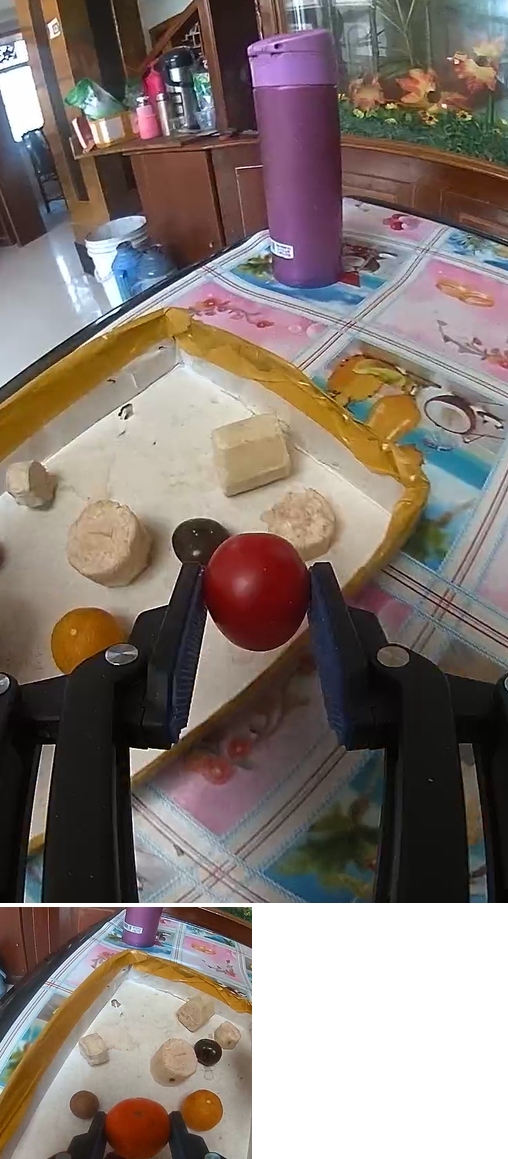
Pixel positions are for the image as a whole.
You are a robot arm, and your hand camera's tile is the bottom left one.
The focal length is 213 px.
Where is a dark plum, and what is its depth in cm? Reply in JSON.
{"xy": [208, 1052], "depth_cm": 19.2}
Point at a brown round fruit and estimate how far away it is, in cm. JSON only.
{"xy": [84, 1104], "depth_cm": 14.1}
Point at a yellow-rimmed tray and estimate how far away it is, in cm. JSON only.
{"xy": [57, 1017], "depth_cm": 14.6}
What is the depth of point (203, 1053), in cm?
19.3
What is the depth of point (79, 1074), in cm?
17.3
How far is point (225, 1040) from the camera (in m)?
0.214
